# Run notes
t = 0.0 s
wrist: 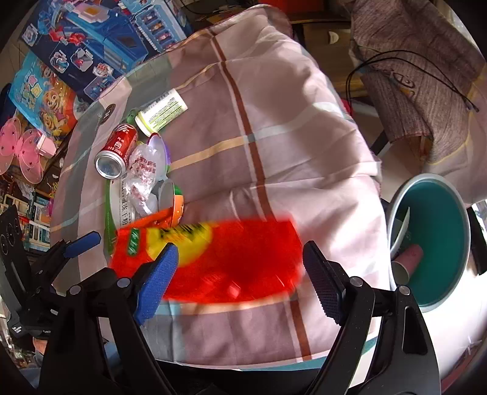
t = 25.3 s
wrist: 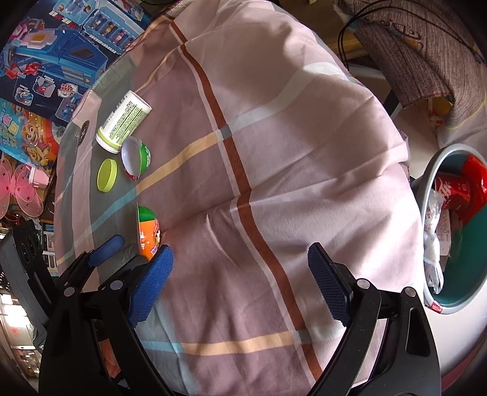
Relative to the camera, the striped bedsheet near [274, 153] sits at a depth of 14.7 cm.
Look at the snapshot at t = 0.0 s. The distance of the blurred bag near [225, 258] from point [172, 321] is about 13.5 cm.
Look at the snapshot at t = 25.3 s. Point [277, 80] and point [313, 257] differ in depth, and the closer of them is point [313, 257].
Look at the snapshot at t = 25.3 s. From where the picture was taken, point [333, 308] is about 7.1 cm away.
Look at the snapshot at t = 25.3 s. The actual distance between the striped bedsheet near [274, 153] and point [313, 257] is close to 8.6 cm.
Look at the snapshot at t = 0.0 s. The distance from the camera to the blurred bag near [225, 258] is 16.5 cm.
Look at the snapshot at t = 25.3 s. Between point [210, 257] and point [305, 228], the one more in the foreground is point [305, 228].
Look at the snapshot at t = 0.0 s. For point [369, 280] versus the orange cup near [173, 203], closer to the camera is point [369, 280].
